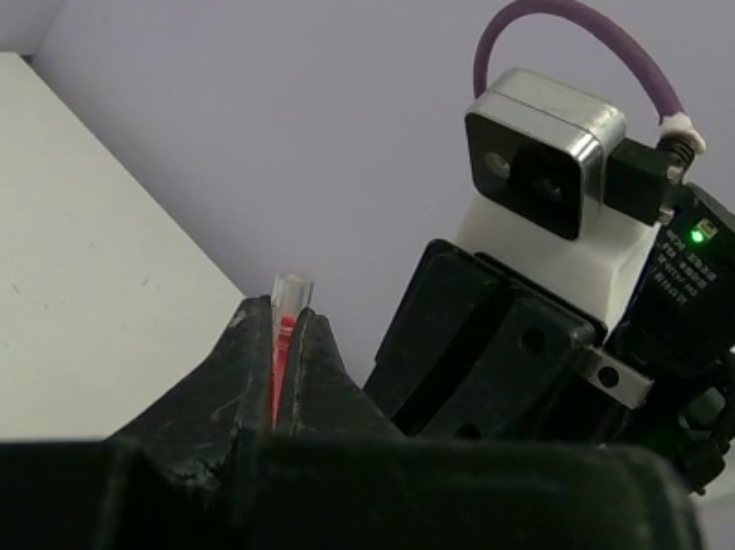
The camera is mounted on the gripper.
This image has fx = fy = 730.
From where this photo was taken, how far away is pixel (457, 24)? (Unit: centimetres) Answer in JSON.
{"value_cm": 73.1}
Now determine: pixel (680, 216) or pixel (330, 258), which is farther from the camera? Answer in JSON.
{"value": "pixel (330, 258)"}
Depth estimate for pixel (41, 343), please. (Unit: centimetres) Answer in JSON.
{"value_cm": 57.2}
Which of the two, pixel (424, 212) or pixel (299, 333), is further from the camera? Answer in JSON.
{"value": "pixel (424, 212)"}
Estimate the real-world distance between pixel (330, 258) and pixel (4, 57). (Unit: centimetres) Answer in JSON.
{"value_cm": 46.9}
